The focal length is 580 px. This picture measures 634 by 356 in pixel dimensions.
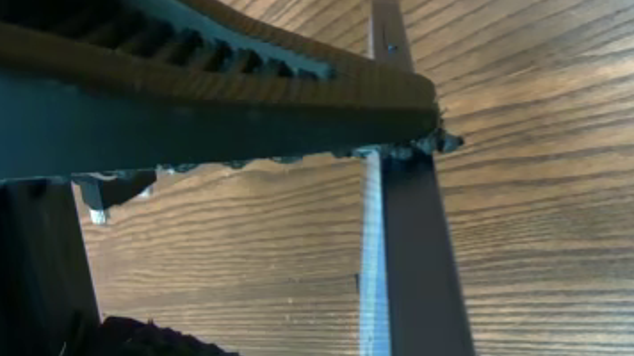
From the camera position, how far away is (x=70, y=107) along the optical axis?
6.7 centimetres

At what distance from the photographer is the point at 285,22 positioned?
32.2cm

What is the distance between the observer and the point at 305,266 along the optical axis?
12.93 inches

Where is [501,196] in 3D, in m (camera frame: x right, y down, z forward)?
(0.079, 0.008, 0.238)

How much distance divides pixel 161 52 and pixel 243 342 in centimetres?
31.4

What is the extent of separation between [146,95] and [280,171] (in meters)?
0.268

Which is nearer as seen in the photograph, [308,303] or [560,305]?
[560,305]

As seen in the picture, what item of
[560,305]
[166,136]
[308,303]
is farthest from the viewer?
[308,303]

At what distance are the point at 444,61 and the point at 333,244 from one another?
11.5 cm

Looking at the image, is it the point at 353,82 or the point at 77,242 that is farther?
the point at 77,242

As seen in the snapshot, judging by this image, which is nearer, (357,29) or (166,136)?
(166,136)

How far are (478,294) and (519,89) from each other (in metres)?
0.092

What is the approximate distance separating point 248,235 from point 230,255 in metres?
0.024

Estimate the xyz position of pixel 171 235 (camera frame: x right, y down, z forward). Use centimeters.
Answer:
(-9.8, 4.0, 42.1)

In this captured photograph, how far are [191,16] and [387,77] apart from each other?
0.032 m

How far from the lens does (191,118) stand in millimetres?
71

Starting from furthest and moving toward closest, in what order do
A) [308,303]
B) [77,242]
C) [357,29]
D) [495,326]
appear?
[308,303], [357,29], [495,326], [77,242]

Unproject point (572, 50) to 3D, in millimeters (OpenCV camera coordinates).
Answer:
(99, -50, 212)

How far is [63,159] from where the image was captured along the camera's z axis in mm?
70

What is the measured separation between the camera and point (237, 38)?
90mm

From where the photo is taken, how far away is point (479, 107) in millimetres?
243

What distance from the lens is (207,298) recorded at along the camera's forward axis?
0.397 m

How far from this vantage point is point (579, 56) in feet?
0.689
